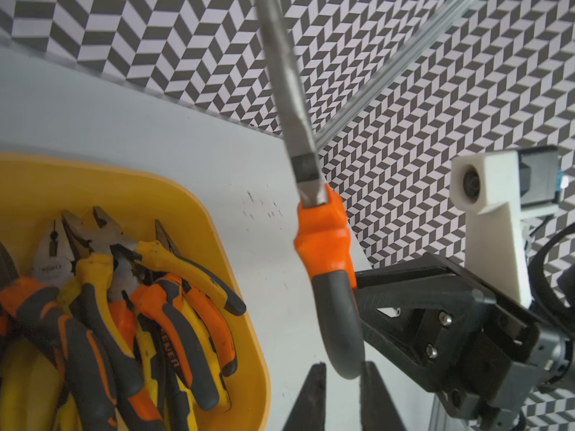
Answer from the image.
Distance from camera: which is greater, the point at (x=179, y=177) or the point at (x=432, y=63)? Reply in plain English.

The point at (x=432, y=63) is deeper.

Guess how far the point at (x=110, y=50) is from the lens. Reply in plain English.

36.4cm or so.

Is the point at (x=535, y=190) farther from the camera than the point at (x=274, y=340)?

No

